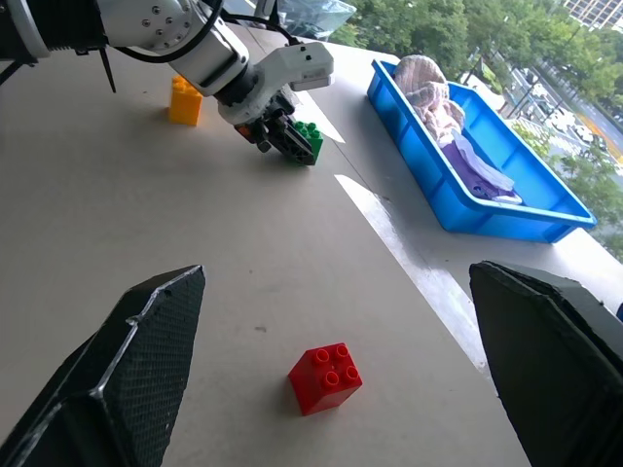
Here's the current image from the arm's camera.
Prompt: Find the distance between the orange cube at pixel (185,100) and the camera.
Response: approx. 39 cm

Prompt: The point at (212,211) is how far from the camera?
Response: approx. 34 cm

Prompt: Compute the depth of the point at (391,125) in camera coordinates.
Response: approx. 54 cm

